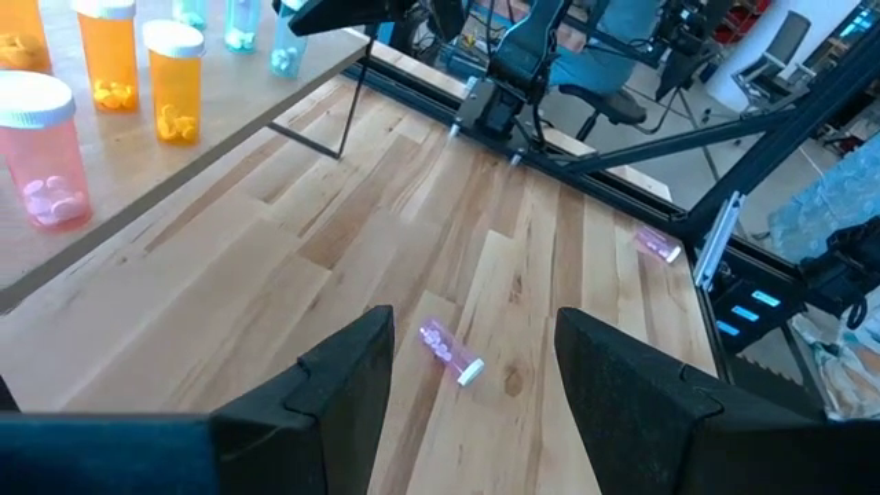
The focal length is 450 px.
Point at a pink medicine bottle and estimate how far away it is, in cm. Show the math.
Pixel: (41, 157)
Edge pixels: (28, 73), (53, 229)
Size in the image = sqrt((53 - 28)^2 + (229 - 73)^2) = 158 px
Actual size: about 6.6 cm
Distance = focal length * actual size / size in the image = 450 * 6.6 / 158 = 18.8 cm
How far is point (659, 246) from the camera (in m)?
0.689
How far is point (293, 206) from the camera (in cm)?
46.8
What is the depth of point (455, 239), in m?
0.526
